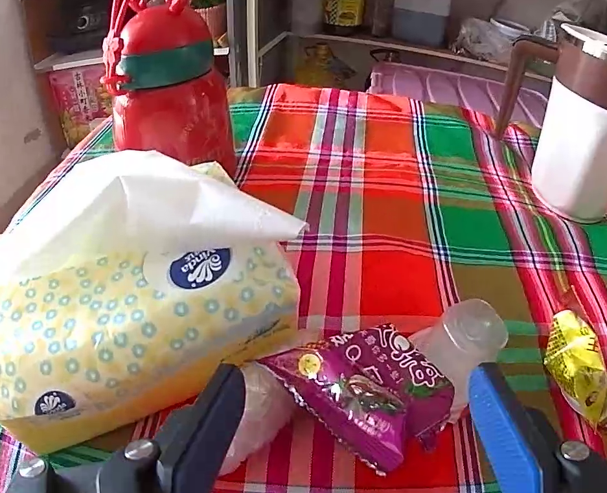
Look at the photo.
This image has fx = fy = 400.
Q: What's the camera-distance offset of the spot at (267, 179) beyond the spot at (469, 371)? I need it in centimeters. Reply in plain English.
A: The difference in camera distance, the spot at (267, 179) minus the spot at (469, 371), is 14.4 cm.
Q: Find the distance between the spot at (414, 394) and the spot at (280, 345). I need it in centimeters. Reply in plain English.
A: The spot at (280, 345) lies at a distance from the spot at (414, 394) of about 5.7 cm.
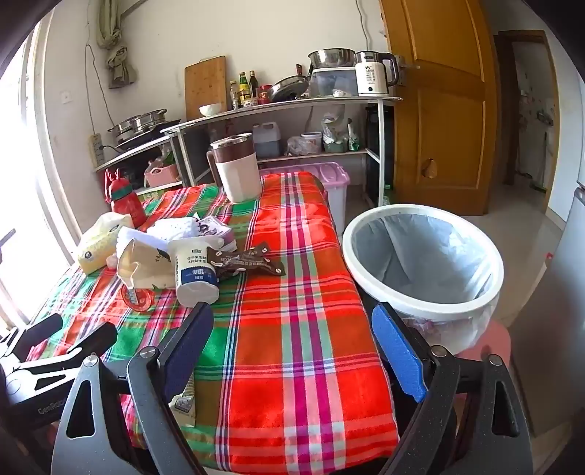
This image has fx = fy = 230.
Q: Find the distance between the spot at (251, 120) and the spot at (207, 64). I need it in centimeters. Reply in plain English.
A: The spot at (207, 64) lies at a distance from the spot at (251, 120) of about 53.4 cm.
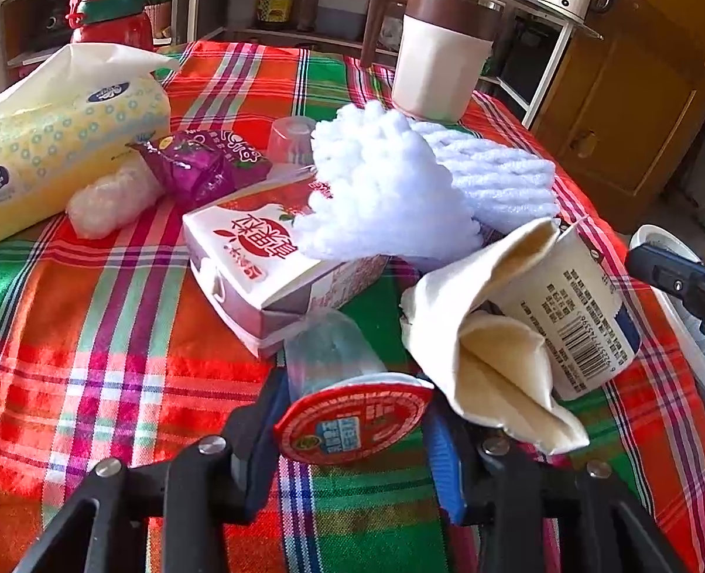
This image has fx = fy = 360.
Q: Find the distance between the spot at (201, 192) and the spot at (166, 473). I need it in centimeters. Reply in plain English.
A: The spot at (166, 473) lies at a distance from the spot at (201, 192) of about 11.6 cm.
